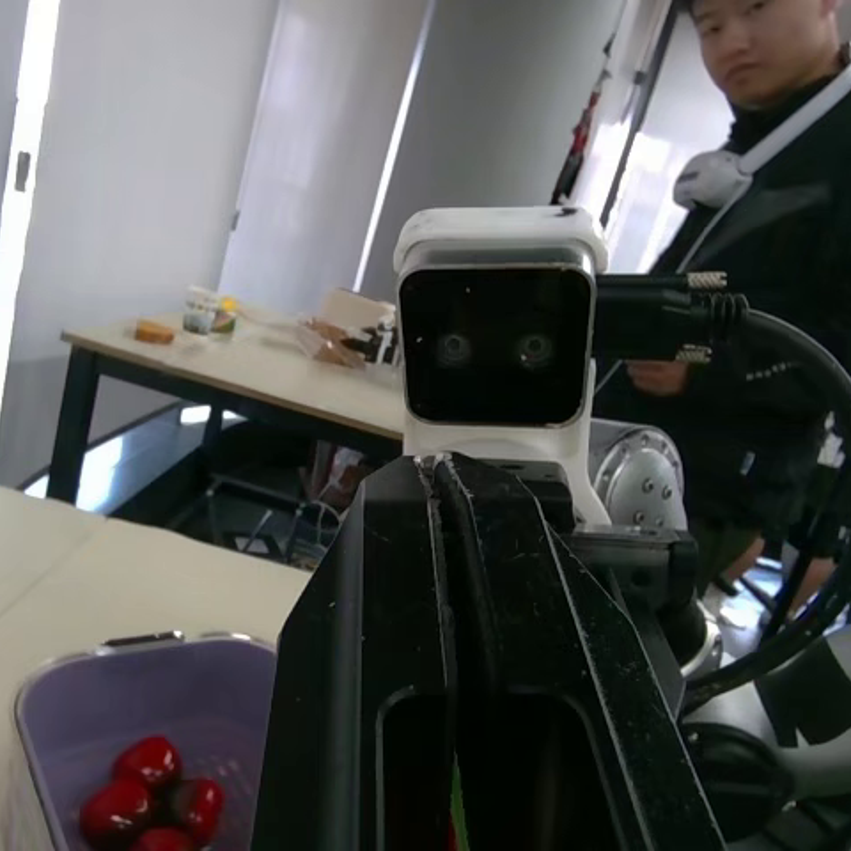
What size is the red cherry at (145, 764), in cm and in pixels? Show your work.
Actual span ≈ 2.5 cm
Edges: (138, 741), (154, 790)
Span in the image = √((154 - 138)² + (790 - 741)²) = 52 px
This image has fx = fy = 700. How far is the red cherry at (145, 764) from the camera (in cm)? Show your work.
Distance = focal length · actual span / span in the image = 700 · 2.5 / 52 = 33.7 cm
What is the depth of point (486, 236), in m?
0.15
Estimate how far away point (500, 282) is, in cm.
14.5
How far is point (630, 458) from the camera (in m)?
0.26
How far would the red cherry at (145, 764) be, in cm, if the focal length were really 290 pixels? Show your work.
Distance = focal length · actual span / span in the image = 290 · 2.5 / 52 = 13.9 cm
